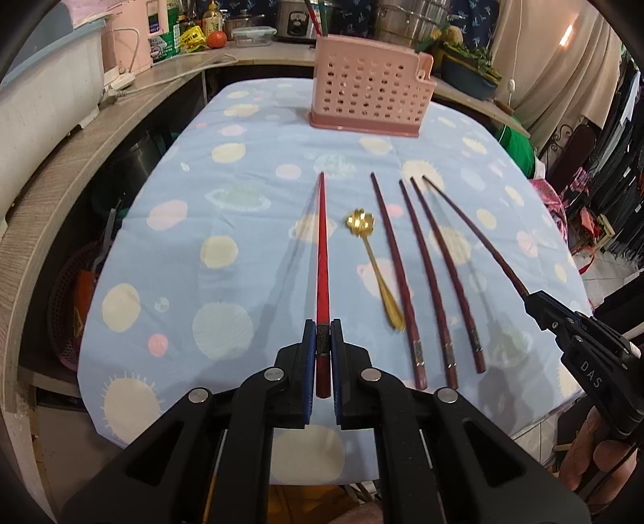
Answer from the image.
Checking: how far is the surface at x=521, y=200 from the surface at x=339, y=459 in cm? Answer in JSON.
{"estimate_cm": 46}

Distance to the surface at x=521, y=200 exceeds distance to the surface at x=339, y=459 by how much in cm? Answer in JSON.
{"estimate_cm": 19}

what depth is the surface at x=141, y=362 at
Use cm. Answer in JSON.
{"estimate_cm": 14}

